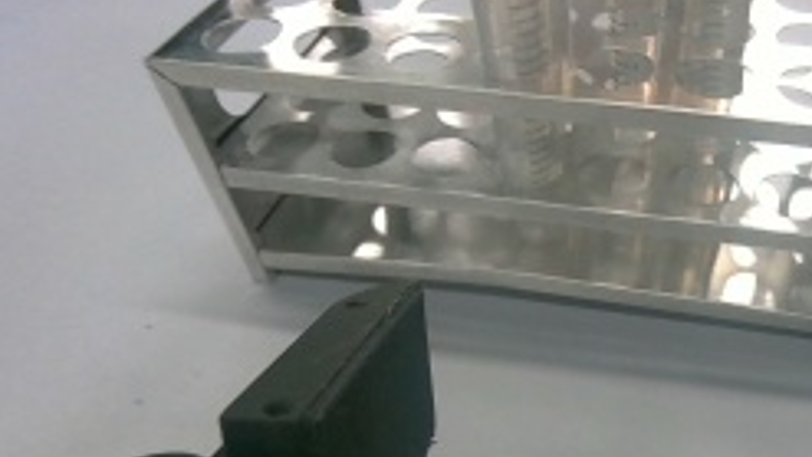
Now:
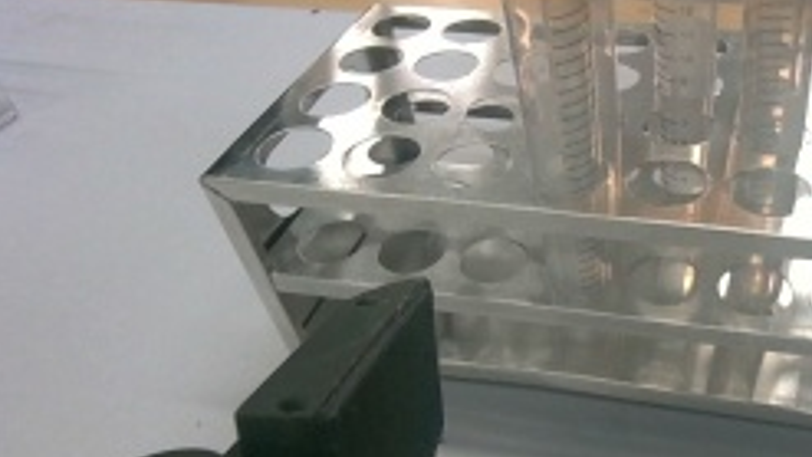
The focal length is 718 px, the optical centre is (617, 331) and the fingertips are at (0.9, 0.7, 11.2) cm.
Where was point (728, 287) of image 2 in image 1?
[681, 172]
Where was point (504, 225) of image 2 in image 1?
[457, 111]
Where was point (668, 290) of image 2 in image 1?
[623, 178]
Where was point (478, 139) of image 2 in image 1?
[430, 29]
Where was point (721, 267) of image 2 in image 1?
[675, 151]
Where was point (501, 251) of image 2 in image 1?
[453, 149]
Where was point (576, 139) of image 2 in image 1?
[527, 31]
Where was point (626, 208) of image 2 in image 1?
[580, 92]
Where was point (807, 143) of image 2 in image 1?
[753, 38]
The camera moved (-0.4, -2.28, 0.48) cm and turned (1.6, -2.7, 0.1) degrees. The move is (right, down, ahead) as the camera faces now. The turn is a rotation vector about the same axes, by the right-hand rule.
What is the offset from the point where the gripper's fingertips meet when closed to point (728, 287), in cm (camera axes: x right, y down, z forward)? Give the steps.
In image 1: (681, 172)
Lens distortion: small
Without the rotation = (681, 172) rotated by (-1.6, 2.7, -0.1) degrees = (715, 192)
Disparity in y = 192 − 287 = -95 px
Pixels from centre = 192 − 331 = -139 px
Depth = (focal length × move down − pixels from centre × move ahead) / disparity = (718 × (-2.28) − (-139) × 0.48) / (-95) = (-1637.04 − (-66.72)) / (-95) = -1570.32 / (-95) = 16.5 cm
Right of the camera = (x − centre x) × depth / focal length = (728 − 617) × 16.5 / 718 = 2.6 cm
Down from the camera = (y − centre y) × depth / focal length = (287 − 331) × 16.5 / 718 = -1.0 cm
From the fingertips = (right, down, depth) − fingertips = (2.6, -1.0, 16.5) − (0.9, 0.7, 11.2) = (1.7, -1.7, 5.3) cm
Between the fingers? no
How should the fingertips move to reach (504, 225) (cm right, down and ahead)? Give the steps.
In image 1: (457, 111)
Lens distortion: small
Without the rotation = (457, 111) rotated by (-1.6, 2.7, -0.1) degrees = (493, 135)
Disparity in y = 135 − 225 = -90 px
Pixels from centre = 135 − 331 = -196 px
Depth = (focal length × move down − pixels from centre × move ahead) / disparity = (718 × (-2.28) − (-196) × 0.48) / (-90) = (-1637.04 − (-94.08)) / (-90) = -1542.96 / (-90) = 17.1 cm
Right of the camera = (x − centre x) × depth / focal length = (504 − 617) × 17.1 / 718 = -2.7 cm
Down from the camera = (y − centre y) × depth / focal length = (225 − 331) × 17.1 / 718 = -2.5 cm
From the fingertips = (right, down, depth) − fingertips = (-2.7, -2.5, 17.1) − (0.9, 0.7, 11.2) = (-3.6, -3.2, 5.9) cm
Between the fingers? no
